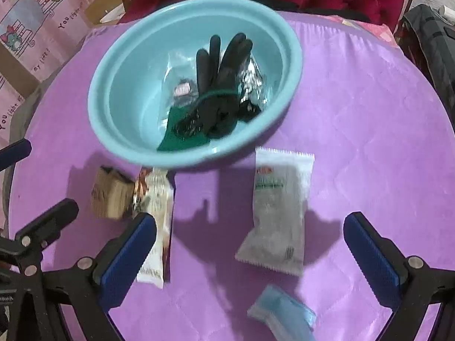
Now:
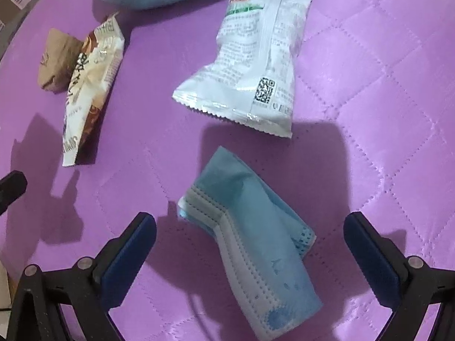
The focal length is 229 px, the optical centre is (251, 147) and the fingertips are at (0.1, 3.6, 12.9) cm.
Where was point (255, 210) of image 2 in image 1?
[286, 310]
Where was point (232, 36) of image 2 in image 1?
[264, 210]
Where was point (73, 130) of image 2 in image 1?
[155, 265]
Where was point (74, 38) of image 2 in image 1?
[126, 183]
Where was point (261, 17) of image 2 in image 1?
[282, 194]
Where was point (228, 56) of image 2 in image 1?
[264, 228]
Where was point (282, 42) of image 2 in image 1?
[298, 218]
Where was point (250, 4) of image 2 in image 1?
[274, 179]
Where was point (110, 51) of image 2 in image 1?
[163, 198]
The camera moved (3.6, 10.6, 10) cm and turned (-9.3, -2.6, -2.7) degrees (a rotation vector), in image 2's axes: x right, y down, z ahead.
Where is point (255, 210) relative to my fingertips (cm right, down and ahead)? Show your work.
Match in image 1: (286, 310)
Lens distortion: too large to triangulate
Depth by eye ≈ 10.7 cm
Right of the camera = (x - centre x) × depth / focal length = (255 - 251) × 10.7 / 229 = 0.2 cm
Down from the camera = (y - centre y) × depth / focal length = (210 - 147) × 10.7 / 229 = 2.9 cm
Offset = (right, down, depth) - fingertips = (0.2, 2.9, 10.7) - (0.1, 3.6, 12.9) = (0.1, -0.7, -2.2) cm
Between the fingers? maybe
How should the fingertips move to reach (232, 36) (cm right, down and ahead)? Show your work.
Match in image 1: (264, 210)
Lens distortion: too large to triangulate
Depth by eye ≈ 14.5 cm
Right of the camera ≈ -1.3 cm
Down from the camera ≈ -7.7 cm
Offset = (right, down, depth) - fingertips = (-1.3, -7.7, 14.5) - (0.1, 3.6, 12.9) = (-1.4, -11.3, 1.6) cm
Between the fingers? no
